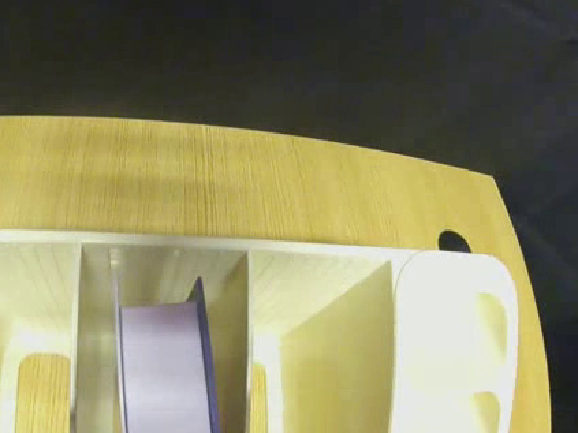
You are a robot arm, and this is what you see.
I'd like to know which is nearer the camera: the spot at pixel column 369, row 90 or the spot at pixel column 58, row 424.
Answer: the spot at pixel column 58, row 424
I'd like to know which is nearer the camera: the spot at pixel column 45, row 150 or the spot at pixel column 294, row 286.
Answer: the spot at pixel column 294, row 286
I'd like to know which is nearer the camera: the spot at pixel column 437, row 21 or the spot at pixel column 332, row 291.
Answer: the spot at pixel column 332, row 291
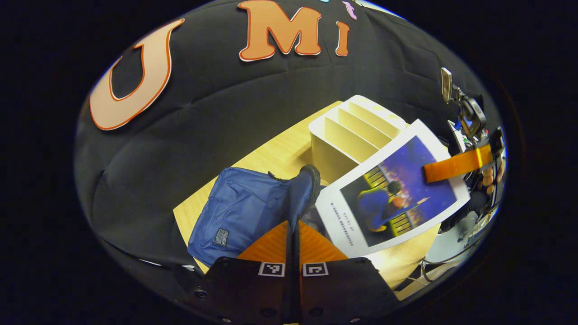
I'd like to know which is nearer the camera: the blue bag seen at column 244, row 211 or the wooden table seen at column 276, row 153.
Answer: the blue bag
I'd like to know which is nearer the camera: the spot at pixel column 320, row 254 or the spot at pixel column 317, row 149.
Answer: the spot at pixel column 320, row 254
I'd like to know which is nearer the camera: the spot at pixel column 361, row 90 or the spot at pixel column 268, row 61.
Answer: the spot at pixel column 268, row 61
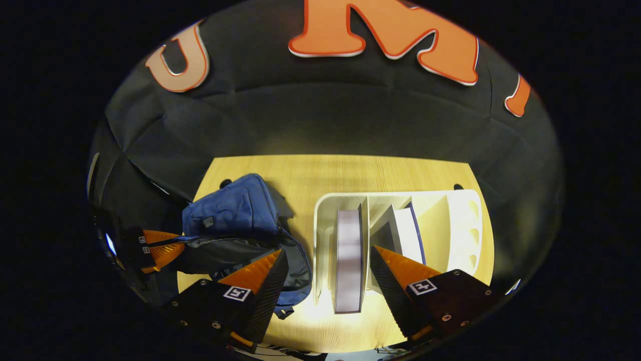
I'd like to know which is nearer the camera: the spot at pixel column 360, row 186 or the spot at pixel column 424, row 97.
Answer: the spot at pixel column 424, row 97
I'd like to know which is nearer the camera: the spot at pixel column 306, row 269 or the light wooden bench seen at column 320, row 173.
Answer: the spot at pixel column 306, row 269
I'd like to know which is nearer the camera: the spot at pixel column 358, row 142 or the spot at pixel column 441, row 241.
Answer: the spot at pixel column 441, row 241
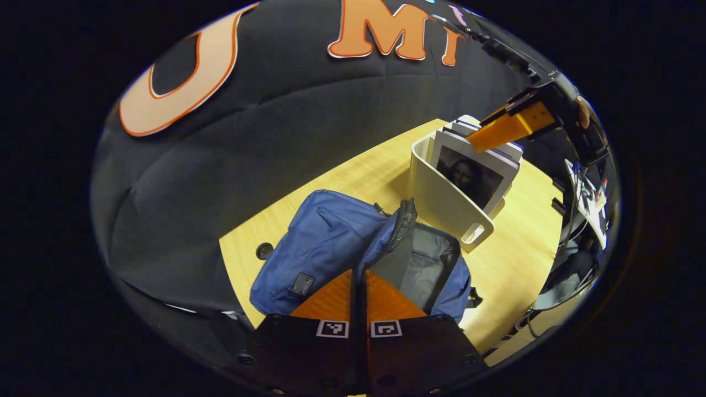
I'd like to know which is nearer the camera: the spot at pixel column 450, row 176 or the spot at pixel column 229, row 135.
Answer: the spot at pixel column 229, row 135
I'd like to know which is nearer the camera: the spot at pixel column 282, row 317 or the blue fabric schoolbag seen at column 325, row 242.
Answer: the spot at pixel column 282, row 317
I'd like to know which is nearer the camera: the spot at pixel column 377, row 185 or the spot at pixel column 375, row 291.
Answer: the spot at pixel column 375, row 291
